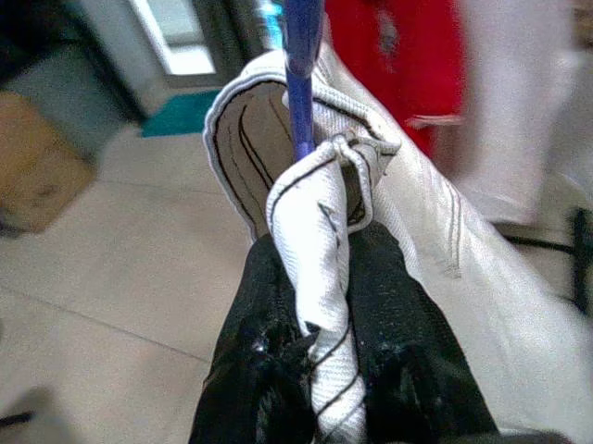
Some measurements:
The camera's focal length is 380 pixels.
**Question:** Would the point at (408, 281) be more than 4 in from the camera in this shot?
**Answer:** Nope.

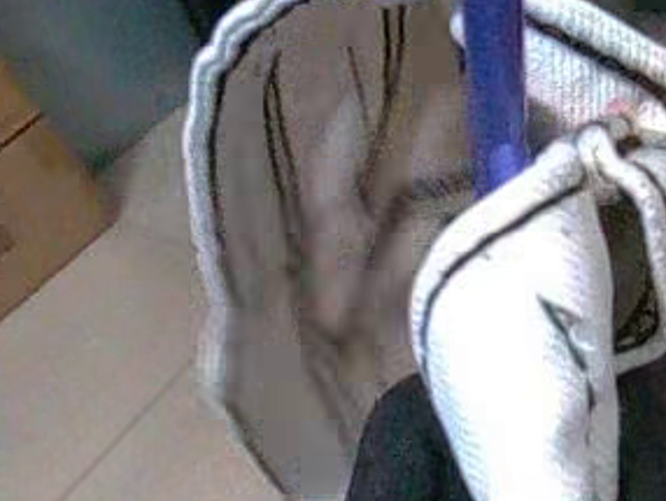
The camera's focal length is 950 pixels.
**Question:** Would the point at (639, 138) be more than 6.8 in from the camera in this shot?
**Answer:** Nope.

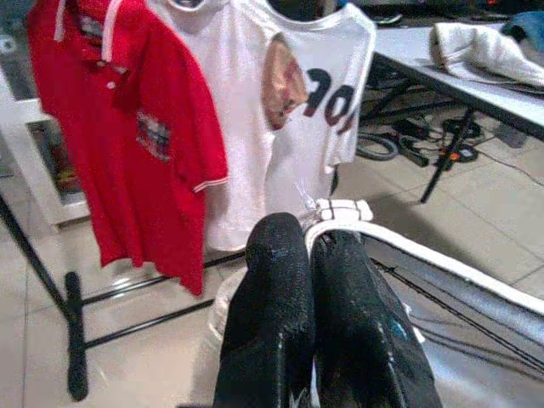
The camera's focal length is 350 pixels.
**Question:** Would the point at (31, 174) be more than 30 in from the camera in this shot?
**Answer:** Yep.

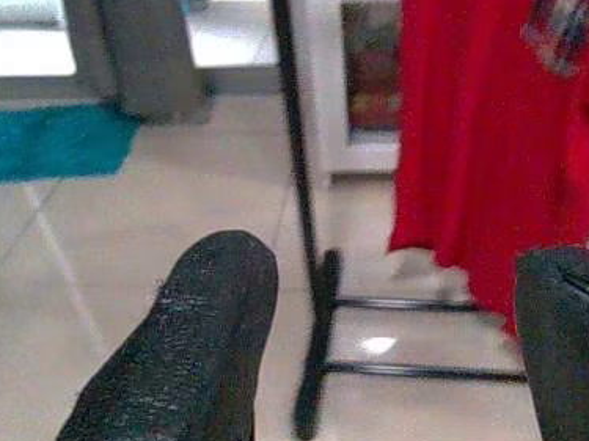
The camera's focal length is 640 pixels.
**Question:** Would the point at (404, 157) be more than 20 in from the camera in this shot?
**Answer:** Yep.

